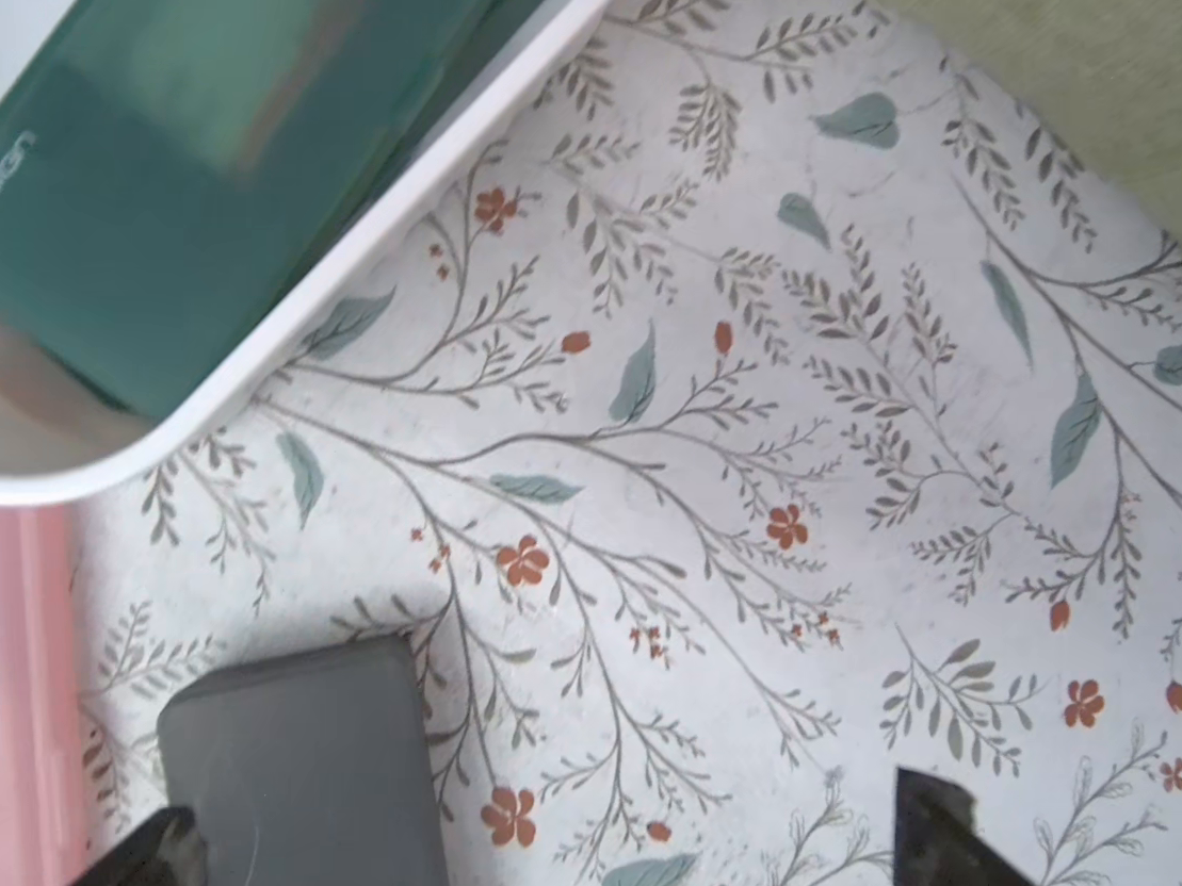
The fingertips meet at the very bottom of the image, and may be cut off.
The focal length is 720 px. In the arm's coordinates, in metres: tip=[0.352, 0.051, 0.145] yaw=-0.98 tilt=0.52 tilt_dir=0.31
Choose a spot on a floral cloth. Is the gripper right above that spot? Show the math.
Floral cloth: pixel (810, 464)
Going straight down, the gripper lands at: (486, 630)
Offset right in the picture ≈ 0.110 m
Offset up in the picture ≈ 0.051 m
Picture right, in the arm's axes = (cos(yaw), sin(yaw)) = (cos(-0.98), sin(-0.98)) = (0.557, -0.830)
Picture up, in the arm's axes = (-sin(yaw), cos(yaw)) = (0.830, 0.557)
Move = offset right × picture right + offset up × picture up = 0.110 × (0.557, -0.830) + 0.051 × (0.830, 0.557) = (0.104, -0.063) m
Target = tip + move = (0.352, 0.051) + (0.104, -0.063) = (0.456, -0.012) m
Distance to move = √(0.104² + (-0.063)²) = 0.122 m
Lined up (within 0.02 m)? 0.122 ≥ 0.02, so no
